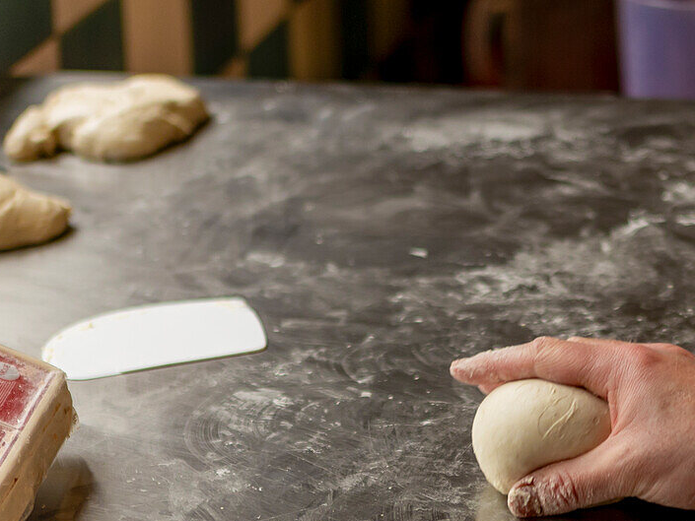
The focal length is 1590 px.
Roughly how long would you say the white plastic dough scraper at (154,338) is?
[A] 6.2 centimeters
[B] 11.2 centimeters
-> [B] 11.2 centimeters
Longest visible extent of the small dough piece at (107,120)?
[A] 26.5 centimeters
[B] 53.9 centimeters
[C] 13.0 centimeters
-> [C] 13.0 centimeters
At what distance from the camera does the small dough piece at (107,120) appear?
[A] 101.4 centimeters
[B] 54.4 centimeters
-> [A] 101.4 centimeters
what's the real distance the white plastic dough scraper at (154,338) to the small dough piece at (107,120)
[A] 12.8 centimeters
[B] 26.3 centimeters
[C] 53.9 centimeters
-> [B] 26.3 centimeters
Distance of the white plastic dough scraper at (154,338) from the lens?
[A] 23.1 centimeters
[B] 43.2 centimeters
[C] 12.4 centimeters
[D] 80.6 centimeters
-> [D] 80.6 centimeters
